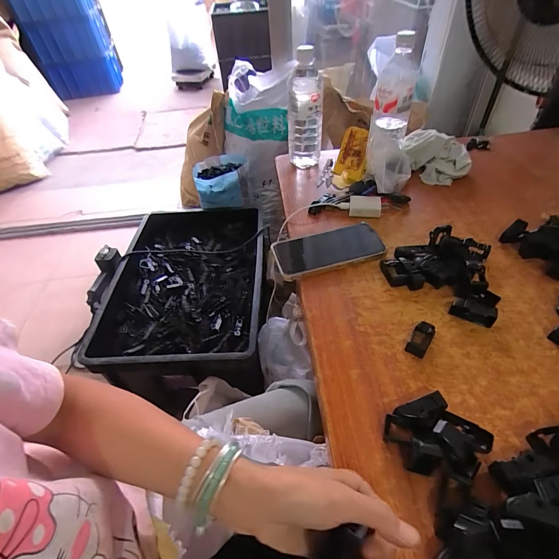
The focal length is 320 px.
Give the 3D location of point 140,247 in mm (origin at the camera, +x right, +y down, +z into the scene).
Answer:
(-454, -106, 1063)

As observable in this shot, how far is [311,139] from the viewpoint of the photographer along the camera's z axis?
2.199 feet

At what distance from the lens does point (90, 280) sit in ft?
4.434

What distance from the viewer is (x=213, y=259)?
1.012m

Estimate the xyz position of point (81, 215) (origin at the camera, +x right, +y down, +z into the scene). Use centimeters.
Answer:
(-100.9, -32.5, 166.0)

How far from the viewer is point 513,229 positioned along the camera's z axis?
1.638 feet

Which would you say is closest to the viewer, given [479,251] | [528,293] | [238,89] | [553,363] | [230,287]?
[553,363]

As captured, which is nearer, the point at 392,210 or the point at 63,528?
the point at 63,528

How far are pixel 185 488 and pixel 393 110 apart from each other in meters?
0.668

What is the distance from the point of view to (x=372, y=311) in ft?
1.414

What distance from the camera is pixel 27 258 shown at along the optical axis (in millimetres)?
1573

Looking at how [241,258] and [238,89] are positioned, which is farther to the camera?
[238,89]

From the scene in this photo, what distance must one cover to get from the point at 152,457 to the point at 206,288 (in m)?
0.696

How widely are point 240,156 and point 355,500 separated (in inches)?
44.68

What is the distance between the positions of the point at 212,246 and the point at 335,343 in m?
0.751

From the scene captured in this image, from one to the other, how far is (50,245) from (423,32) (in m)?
1.931

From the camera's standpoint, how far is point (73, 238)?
62.59 inches

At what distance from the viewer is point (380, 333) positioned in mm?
404

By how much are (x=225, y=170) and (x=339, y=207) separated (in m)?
0.677

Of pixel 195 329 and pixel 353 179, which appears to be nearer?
pixel 353 179

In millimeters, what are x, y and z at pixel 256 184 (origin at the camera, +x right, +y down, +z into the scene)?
(-91, -370, 1261)

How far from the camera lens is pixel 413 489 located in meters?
0.288

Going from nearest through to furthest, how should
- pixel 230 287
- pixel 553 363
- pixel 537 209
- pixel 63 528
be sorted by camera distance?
pixel 63 528 < pixel 553 363 < pixel 537 209 < pixel 230 287
